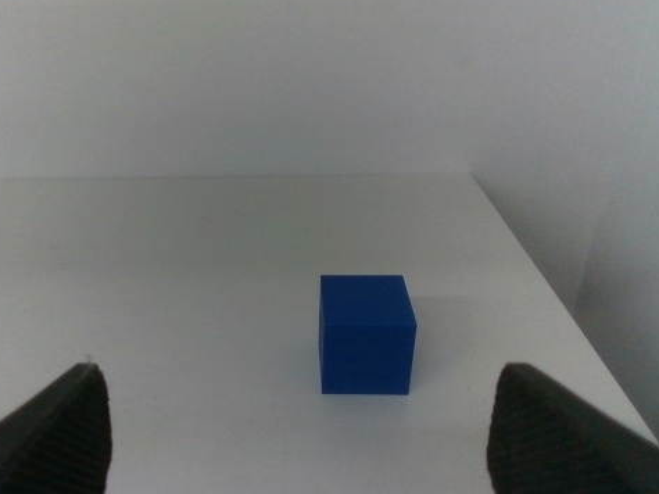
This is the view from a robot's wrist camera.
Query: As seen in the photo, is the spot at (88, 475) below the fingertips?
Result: yes
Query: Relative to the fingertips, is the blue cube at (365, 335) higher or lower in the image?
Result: higher
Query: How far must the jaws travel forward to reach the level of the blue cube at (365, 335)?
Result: 0.196 m
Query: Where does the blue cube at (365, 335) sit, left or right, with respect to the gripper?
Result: right
